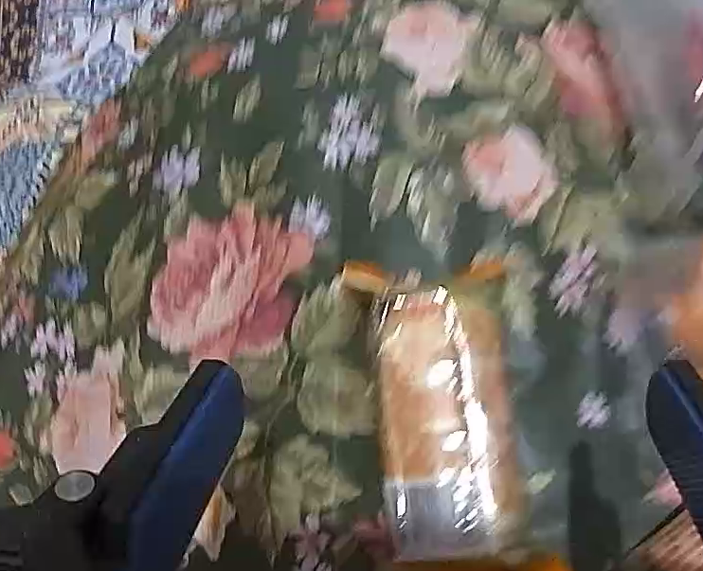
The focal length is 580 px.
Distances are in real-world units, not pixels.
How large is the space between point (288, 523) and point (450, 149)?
0.134 m

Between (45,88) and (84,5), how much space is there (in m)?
0.116

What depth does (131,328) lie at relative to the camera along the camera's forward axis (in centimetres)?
19.8

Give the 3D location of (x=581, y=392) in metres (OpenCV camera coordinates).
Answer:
(0.068, 0.034, 0.164)

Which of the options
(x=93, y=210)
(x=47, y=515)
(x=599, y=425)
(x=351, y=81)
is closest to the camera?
(x=47, y=515)

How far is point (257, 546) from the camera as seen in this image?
0.501ft

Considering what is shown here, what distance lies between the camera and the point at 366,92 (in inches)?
8.18

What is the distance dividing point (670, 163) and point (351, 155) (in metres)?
0.107

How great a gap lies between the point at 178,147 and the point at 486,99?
4.88 inches

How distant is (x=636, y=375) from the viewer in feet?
0.536

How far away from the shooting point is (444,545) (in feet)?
0.421

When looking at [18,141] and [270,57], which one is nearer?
[270,57]

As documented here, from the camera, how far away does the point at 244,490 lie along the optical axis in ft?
0.531

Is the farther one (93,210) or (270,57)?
(93,210)

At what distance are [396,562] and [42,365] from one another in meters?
0.165

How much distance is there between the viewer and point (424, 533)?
13.0cm

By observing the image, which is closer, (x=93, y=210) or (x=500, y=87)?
(x=500, y=87)

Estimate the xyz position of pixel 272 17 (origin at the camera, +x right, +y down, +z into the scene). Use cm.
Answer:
(-3.9, -11.8, 24.1)

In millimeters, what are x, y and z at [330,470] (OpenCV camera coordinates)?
(-7, 51, 154)

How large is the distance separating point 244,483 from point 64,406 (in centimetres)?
8.9

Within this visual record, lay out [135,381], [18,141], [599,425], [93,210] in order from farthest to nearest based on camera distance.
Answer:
[18,141] → [93,210] → [135,381] → [599,425]

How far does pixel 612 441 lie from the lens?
15.6 cm

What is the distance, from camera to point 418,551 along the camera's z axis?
0.421ft
